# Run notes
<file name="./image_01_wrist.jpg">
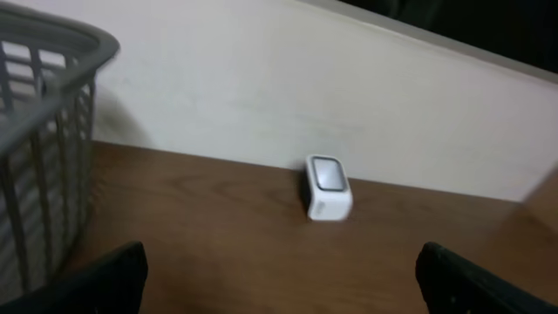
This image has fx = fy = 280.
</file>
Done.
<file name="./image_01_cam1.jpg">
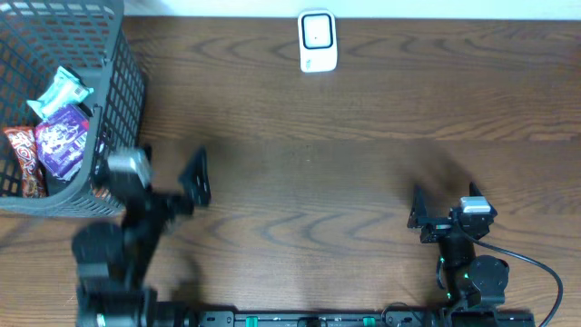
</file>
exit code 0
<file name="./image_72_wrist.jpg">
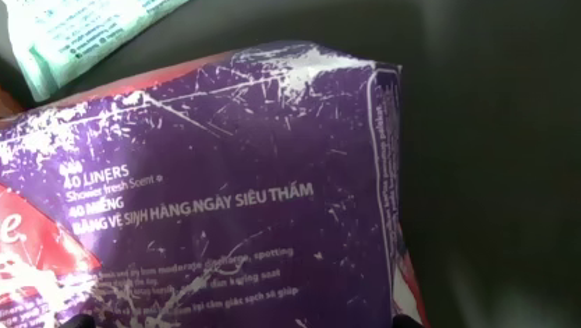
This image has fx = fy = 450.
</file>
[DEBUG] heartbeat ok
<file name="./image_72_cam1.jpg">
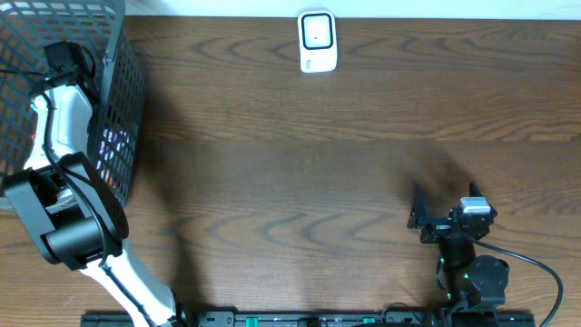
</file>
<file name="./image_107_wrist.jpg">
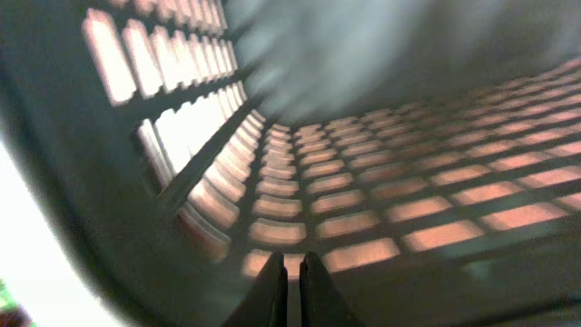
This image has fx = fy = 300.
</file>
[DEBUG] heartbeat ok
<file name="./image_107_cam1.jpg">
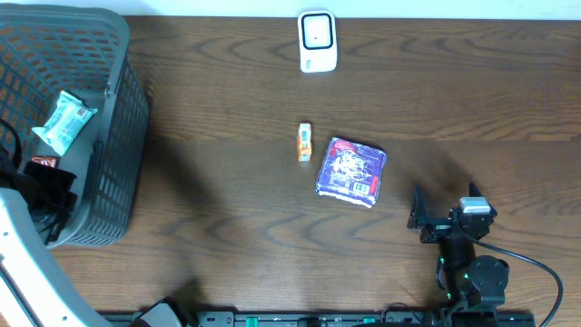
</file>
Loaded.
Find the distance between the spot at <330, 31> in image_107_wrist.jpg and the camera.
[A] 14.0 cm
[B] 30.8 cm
[B] 30.8 cm

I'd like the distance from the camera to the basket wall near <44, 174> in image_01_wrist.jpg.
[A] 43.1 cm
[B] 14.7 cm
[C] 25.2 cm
[C] 25.2 cm

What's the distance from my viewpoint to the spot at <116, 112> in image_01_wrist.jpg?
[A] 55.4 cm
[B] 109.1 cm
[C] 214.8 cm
[A] 55.4 cm

